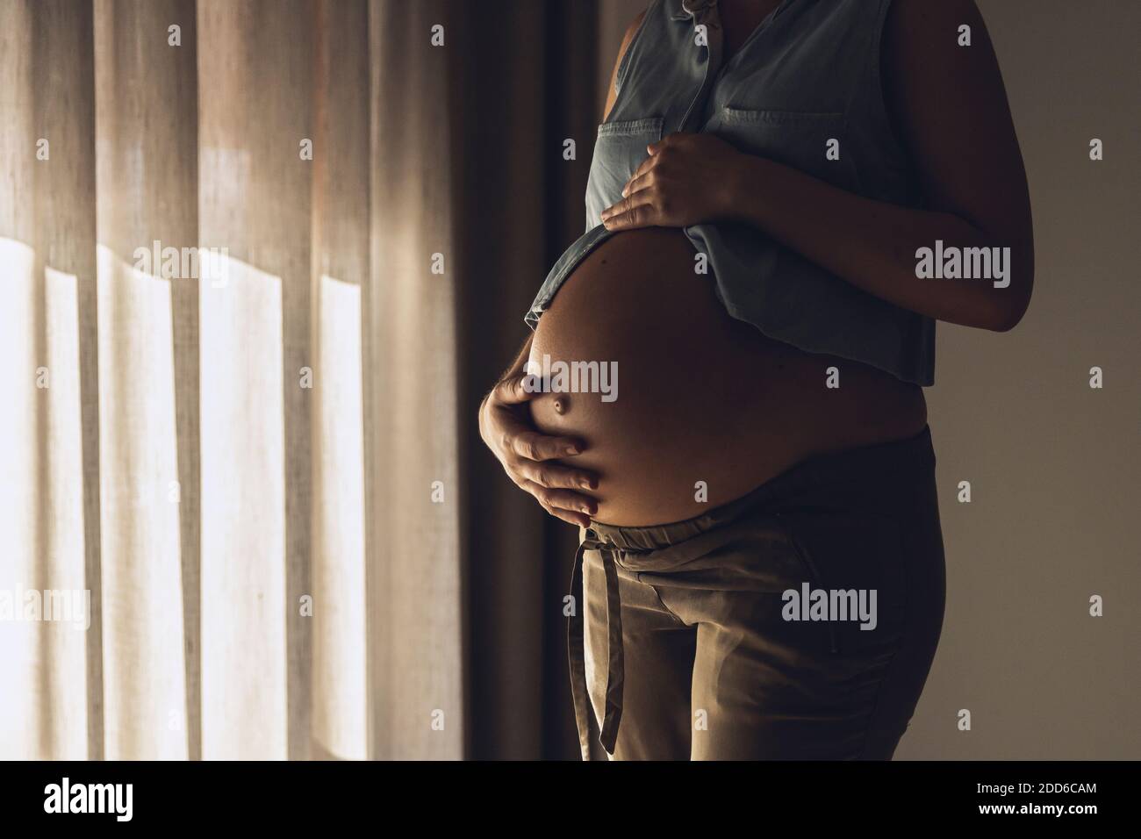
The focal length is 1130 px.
depth of the olive green pants - 84.3cm
